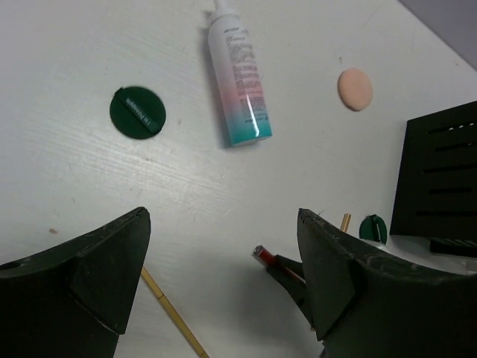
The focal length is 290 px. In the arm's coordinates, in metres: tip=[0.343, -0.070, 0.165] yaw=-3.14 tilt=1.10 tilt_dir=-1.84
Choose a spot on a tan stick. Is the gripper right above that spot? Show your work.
Tan stick: at (162, 300)
Going straight down, the gripper lands at: (154, 219)
Offset right in the picture ≈ 0.012 m
Offset up in the picture ≈ -0.076 m
Picture right, in the arm's axes = (cos(yaw), sin(yaw)) = (cos(-3.14), sin(-3.14)) = (-1.000, -0.002)
Picture up, in the arm's axes = (-sin(yaw), cos(yaw)) = (0.002, -1.000)
Move = offset right * picture right + offset up * picture up = 0.012 * (-1.000, -0.002) + (-0.076) * (0.002, -1.000) = (-0.012, 0.076) m
New position = tip + move = (0.343, -0.070) + (-0.012, 0.076) = (0.331, 0.006) m
Length of the move = sqrt((-0.012)^2 + 0.076^2) = 0.077 m
Lined up (within 0.02 m)? 0.077 >= 0.02, so no
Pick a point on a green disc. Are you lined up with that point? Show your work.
Green disc: at (136, 108)
Going straight down, the gripper lands at: (154, 219)
Offset right in the picture ≈ -0.025 m
Offset up in the picture ≈ 0.104 m
Picture right, in the arm's axes = (cos(yaw), sin(yaw)) = (cos(-3.14), sin(-3.14)) = (-1.000, -0.002)
Picture up, in the arm's axes = (-sin(yaw), cos(yaw)) = (0.002, -1.000)
Move = offset right * picture right + offset up * picture up = -0.025 * (-1.000, -0.002) + 0.104 * (0.002, -1.000) = (0.025, -0.104) m
New position = tip + move = (0.343, -0.070) + (0.025, -0.104) = (0.368, -0.174) m
Length of the move = sqrt(0.025^2 + (-0.104)^2) = 0.107 m
Lined up (within 0.02 m)? 0.107 >= 0.02, so no
